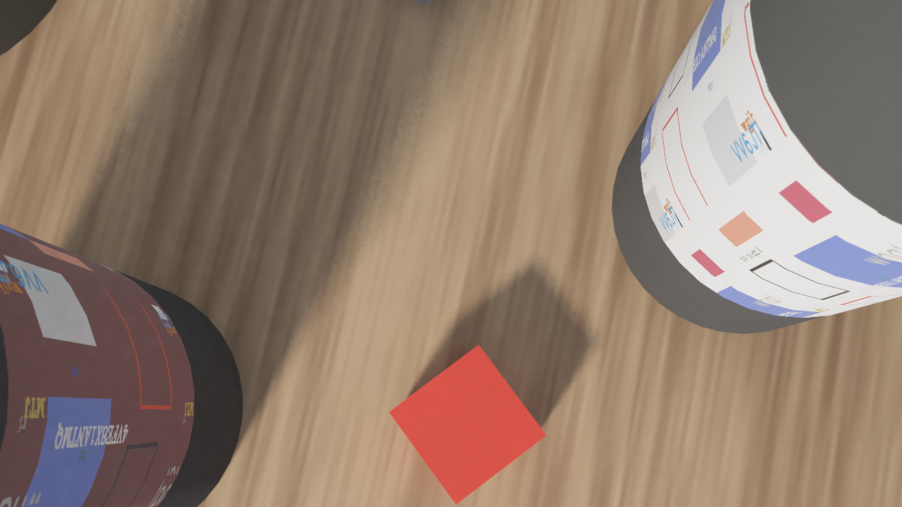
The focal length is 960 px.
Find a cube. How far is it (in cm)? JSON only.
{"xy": [467, 424], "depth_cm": 19.9}
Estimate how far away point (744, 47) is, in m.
0.12
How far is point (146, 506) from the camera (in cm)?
17.3
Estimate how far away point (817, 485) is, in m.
0.22
